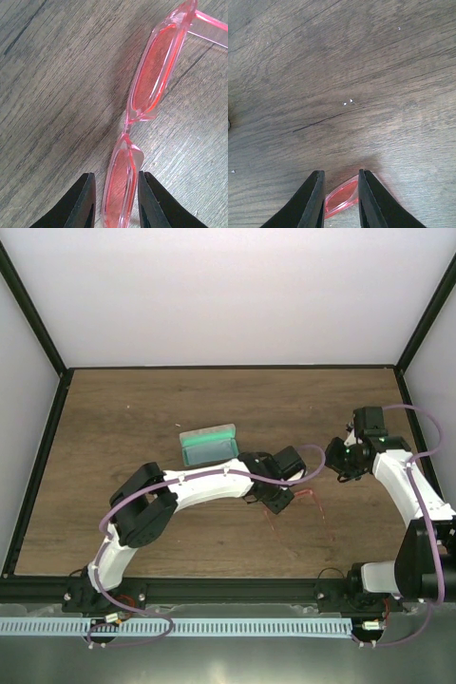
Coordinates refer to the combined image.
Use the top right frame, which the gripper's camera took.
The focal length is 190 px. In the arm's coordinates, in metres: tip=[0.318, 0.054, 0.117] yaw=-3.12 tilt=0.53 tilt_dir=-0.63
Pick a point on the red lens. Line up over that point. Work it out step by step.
Red lens: pixel (341, 199)
Going straight down, the gripper lands at: (384, 136)
Error right in the picture ≈ -0.049 m
Error up in the picture ≈ -0.084 m
Picture right, in the arm's axes = (cos(yaw), sin(yaw)) = (cos(-3.12), sin(-3.12)) = (-1.000, -0.022)
Picture up, in the arm's axes = (-sin(yaw), cos(yaw)) = (0.022, -1.000)
Move = error right * picture right + error up * picture up = -0.049 * (-1.000, -0.022) + (-0.084) * (0.022, -1.000) = (0.047, 0.085) m
Target = tip + move = (0.318, 0.054) + (0.047, 0.085) = (0.365, 0.139) m
Distance to move = sqrt(0.047^2 + 0.085^2) = 0.097 m
Lined up before the move (within 0.02 m)? 0.097 >= 0.02, so no
